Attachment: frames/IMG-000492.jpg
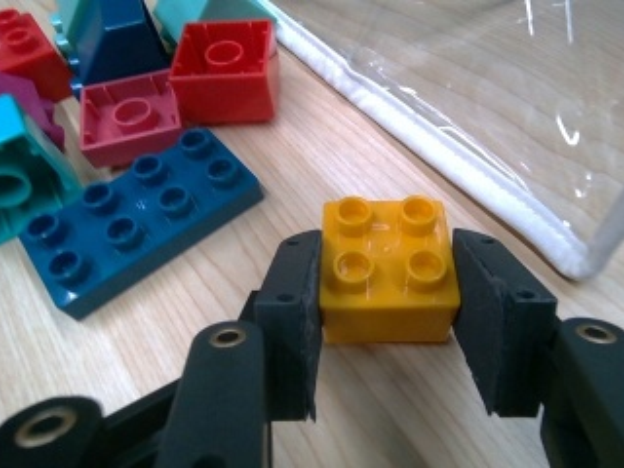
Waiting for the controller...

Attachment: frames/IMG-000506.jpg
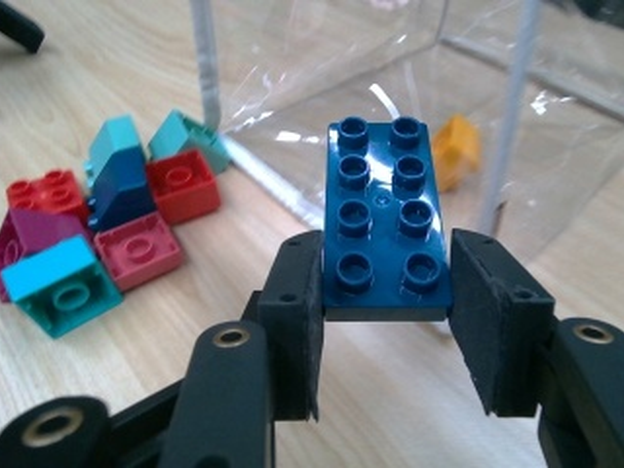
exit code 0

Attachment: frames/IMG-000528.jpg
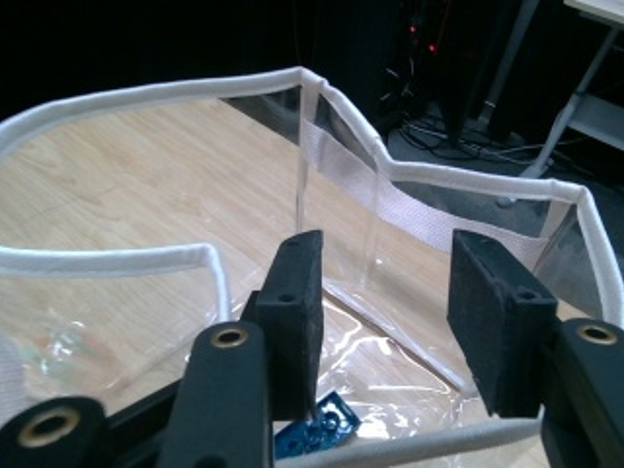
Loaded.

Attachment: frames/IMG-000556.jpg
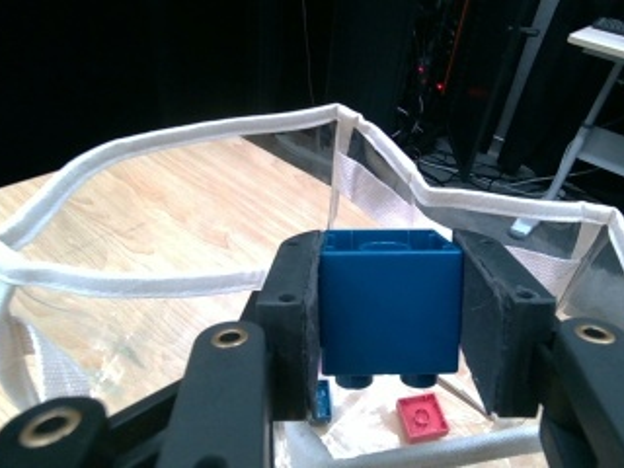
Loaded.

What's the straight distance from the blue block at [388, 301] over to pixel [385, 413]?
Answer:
10.8 inches
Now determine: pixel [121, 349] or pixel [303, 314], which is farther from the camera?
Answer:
pixel [121, 349]
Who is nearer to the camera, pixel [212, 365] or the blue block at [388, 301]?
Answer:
pixel [212, 365]
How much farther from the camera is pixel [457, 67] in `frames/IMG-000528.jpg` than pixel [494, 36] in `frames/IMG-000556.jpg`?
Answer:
10.4 inches
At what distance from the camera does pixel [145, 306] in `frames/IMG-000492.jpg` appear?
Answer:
4.9 inches
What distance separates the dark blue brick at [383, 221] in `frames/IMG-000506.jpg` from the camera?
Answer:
4.8 inches
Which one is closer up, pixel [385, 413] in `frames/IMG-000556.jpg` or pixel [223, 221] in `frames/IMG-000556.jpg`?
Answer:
pixel [385, 413] in `frames/IMG-000556.jpg`
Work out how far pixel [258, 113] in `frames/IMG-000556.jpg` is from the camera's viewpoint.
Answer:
63.8 inches
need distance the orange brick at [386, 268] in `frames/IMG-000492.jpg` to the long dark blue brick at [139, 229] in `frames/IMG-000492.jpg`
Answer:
2.8 inches
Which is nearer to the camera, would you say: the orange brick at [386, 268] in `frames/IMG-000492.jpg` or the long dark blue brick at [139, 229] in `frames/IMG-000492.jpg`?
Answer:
the orange brick
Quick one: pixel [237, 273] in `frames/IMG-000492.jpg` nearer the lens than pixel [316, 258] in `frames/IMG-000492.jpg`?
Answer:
no
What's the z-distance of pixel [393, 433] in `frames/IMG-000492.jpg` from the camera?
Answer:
3.9 inches
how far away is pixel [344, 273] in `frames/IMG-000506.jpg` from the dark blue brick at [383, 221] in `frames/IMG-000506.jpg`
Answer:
1.0 inches
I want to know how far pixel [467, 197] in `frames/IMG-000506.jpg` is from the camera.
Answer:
9.5 inches
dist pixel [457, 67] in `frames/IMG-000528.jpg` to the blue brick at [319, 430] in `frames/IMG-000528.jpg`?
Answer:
71.5 inches
